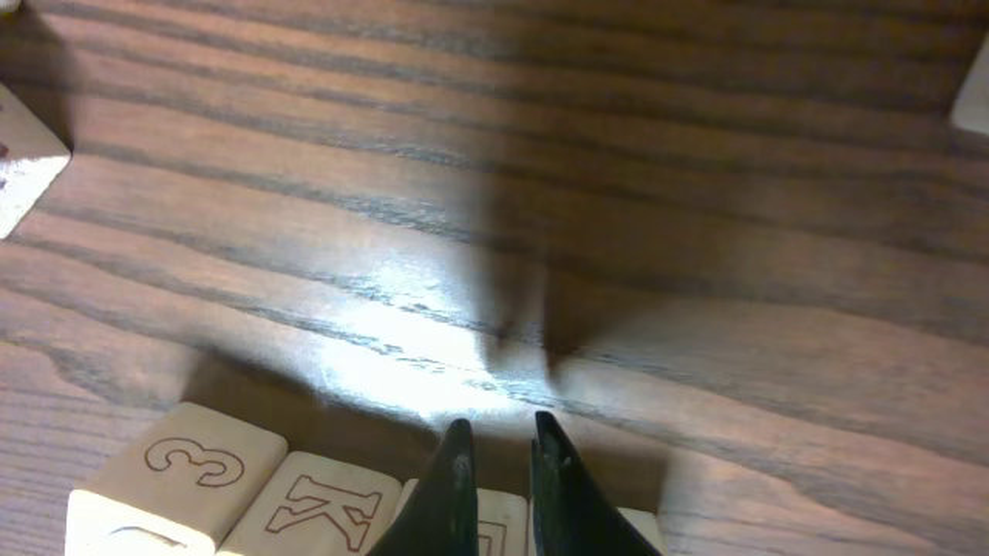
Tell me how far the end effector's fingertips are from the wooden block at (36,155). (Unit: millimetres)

107

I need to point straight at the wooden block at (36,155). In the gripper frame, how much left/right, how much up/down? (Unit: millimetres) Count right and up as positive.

[-89, 52]

